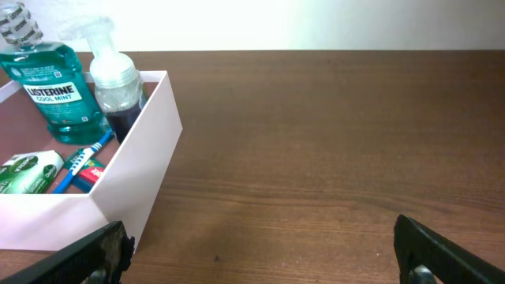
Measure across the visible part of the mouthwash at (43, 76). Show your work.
Physical size ~ 7.0 cm
Edge pixels: (26, 89), (74, 54)
Size in pixels = sqrt((74 - 26)**2 + (89 - 54)**2) = 59 px
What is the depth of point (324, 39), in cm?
56.6
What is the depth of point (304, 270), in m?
0.226
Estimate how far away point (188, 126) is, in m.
0.387
